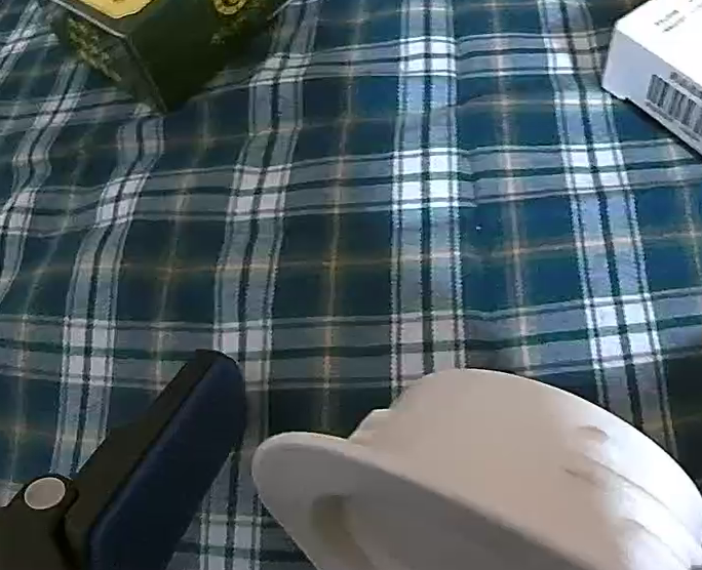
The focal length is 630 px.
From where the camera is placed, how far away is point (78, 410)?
131 mm

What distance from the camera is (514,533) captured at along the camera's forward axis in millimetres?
65

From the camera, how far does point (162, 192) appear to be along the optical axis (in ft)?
0.494

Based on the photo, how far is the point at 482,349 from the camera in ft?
0.389

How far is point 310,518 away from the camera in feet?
0.297

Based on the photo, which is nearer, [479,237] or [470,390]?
[470,390]

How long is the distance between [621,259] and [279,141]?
8.3 cm

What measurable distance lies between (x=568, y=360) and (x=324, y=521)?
55 millimetres

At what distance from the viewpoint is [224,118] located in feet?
0.515

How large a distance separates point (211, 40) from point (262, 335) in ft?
0.268

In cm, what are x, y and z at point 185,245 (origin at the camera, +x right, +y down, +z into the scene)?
(-3.8, -0.8, 14.3)

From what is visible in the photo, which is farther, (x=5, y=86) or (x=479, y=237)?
(x=5, y=86)

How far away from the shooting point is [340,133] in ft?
0.482

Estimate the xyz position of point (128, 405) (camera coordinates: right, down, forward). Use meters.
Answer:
(-0.048, 0.027, 0.129)

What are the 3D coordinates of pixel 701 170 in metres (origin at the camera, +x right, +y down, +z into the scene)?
(0.078, -0.024, 0.124)

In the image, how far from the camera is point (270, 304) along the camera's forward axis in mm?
132

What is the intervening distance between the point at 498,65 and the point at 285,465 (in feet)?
0.367

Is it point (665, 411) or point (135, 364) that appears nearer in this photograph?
point (665, 411)

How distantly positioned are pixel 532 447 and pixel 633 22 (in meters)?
0.098

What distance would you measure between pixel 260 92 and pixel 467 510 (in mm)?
122

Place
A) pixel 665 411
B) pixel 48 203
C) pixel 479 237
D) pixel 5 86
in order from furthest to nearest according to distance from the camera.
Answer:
pixel 5 86 > pixel 48 203 > pixel 479 237 > pixel 665 411

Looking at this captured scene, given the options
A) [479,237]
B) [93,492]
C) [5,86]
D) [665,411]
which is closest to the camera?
[93,492]

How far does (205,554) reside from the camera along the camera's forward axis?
11.3 centimetres
